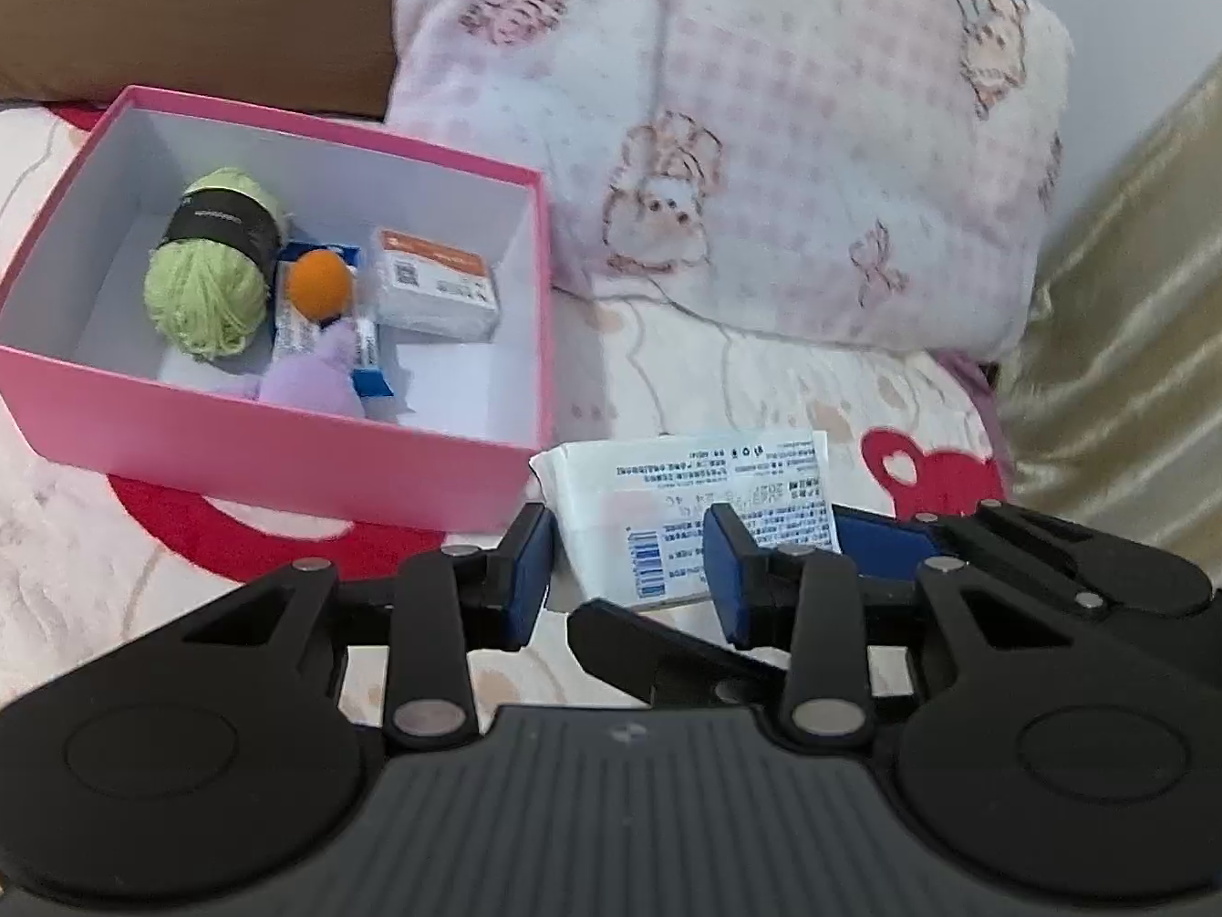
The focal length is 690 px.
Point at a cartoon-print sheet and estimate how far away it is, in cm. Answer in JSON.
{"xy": [87, 554], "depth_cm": 25.8}
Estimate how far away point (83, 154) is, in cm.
27.1
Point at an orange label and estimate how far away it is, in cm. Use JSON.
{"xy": [396, 241], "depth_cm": 40.4}
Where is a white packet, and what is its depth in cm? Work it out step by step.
Pixel: (628, 505)
Edge pixels: (677, 437), (694, 599)
Apparent size = √((694 - 677)² + (599 - 437)²) = 163 px
Actual size ≈ 3.7 cm
Distance = focal length · actual size / apparent size = 690 · 3.7 / 163 = 15.7 cm
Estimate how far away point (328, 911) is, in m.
0.036
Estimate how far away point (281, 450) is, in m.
0.280
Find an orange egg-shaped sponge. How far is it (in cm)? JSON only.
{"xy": [320, 282], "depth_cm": 36.8}
